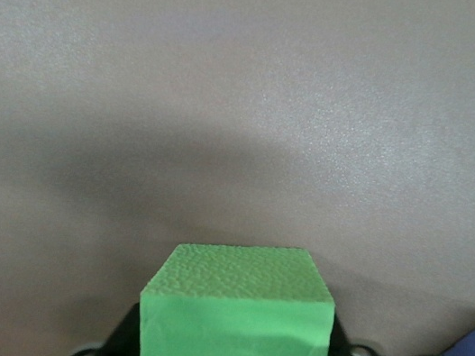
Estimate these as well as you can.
Current distance from fingertips to the green block located at (x=237, y=329)?
6.1 centimetres

